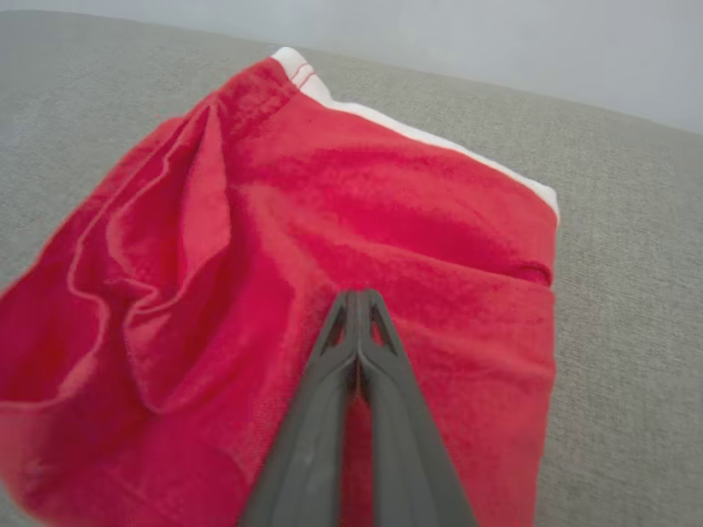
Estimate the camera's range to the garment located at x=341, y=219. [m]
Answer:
I'd say 0.140 metres.
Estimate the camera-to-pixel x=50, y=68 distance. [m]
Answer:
About 0.292 metres from the camera.
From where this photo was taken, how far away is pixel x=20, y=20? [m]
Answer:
Around 0.371 metres.
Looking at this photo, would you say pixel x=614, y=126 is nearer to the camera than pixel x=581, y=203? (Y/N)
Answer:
N
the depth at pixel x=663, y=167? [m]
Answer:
About 0.210 metres.
